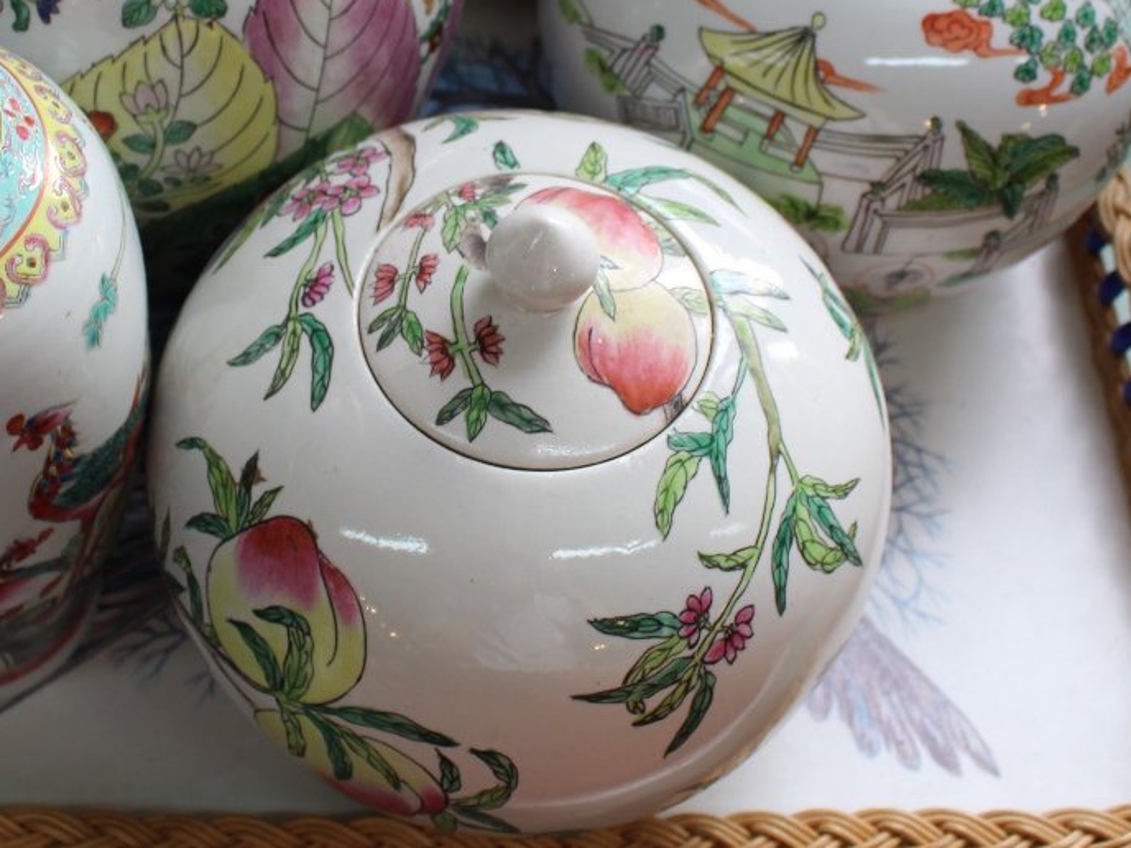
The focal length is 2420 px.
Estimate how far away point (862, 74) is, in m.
0.77
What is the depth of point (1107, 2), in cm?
78.5
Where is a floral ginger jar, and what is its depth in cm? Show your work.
Location: (515, 474)
Endpoints: (153, 414), (883, 526)
Span in the image = √((883 - 153)² + (526 - 414)²) = 739 px
Actual span ≈ 20.8 cm
Depth = focal length × actual span / span in the image = 2420 × 20.8 / 739 = 68.1 cm
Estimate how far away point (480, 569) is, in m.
0.66
